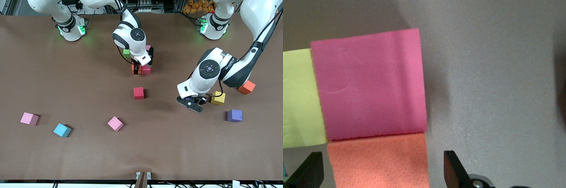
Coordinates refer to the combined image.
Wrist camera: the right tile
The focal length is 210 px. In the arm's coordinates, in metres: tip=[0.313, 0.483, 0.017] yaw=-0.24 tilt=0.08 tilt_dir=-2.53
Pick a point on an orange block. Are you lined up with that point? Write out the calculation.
Orange block: at (380, 169)
Spot straight below the gripper: (383, 154)
Gap right in the picture: about 0.002 m
Gap up in the picture: about 0.013 m (measured parallel to the ground, though from here the point appears below the landing spot)
Picture right, in the arm's axes = (cos(yaw), sin(yaw)) = (cos(-0.24), sin(-0.24)) = (0.971, -0.238)
Picture up, in the arm's axes = (-sin(yaw), cos(yaw)) = (0.238, 0.971)
Move = gap right * picture right + gap up * picture up = 0.002 * (0.971, -0.238) + 0.013 * (0.238, 0.971) = (0.005, 0.012) m
New position = tip + move = (0.313, 0.483) + (0.005, 0.012) = (0.318, 0.495) m
Distance to move = sqrt(0.005^2 + 0.012^2) = 0.013 m
Lined up (within 0.02 m)? 0.013 < 0.02, so yes
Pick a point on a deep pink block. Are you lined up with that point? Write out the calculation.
Deep pink block: at (369, 84)
Spot straight below the gripper: (383, 154)
Gap right in the picture: about -0.002 m
Gap up in the picture: about 0.064 m
Picture right, in the arm's axes = (cos(yaw), sin(yaw)) = (cos(-0.24), sin(-0.24)) = (0.971, -0.238)
Picture up, in the arm's axes = (-sin(yaw), cos(yaw)) = (0.238, 0.971)
Move = gap right * picture right + gap up * picture up = -0.002 * (0.971, -0.238) + 0.064 * (0.238, 0.971) = (0.013, 0.063) m
New position = tip + move = (0.313, 0.483) + (0.013, 0.063) = (0.326, 0.546) m
Distance to move = sqrt(0.013^2 + 0.063^2) = 0.064 m
Lined up (within 0.02 m)? 0.064 >= 0.02, so no
